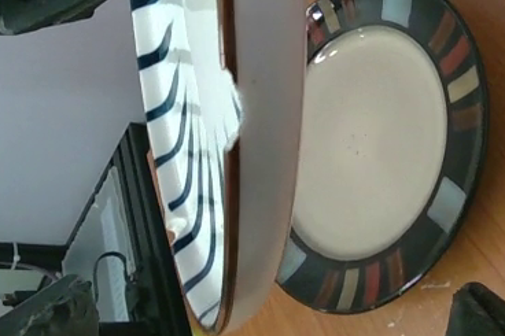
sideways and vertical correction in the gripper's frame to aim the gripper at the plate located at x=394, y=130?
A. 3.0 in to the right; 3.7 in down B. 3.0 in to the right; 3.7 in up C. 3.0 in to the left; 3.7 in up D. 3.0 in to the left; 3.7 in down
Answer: A
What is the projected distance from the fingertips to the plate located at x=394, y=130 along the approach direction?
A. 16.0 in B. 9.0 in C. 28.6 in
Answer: B
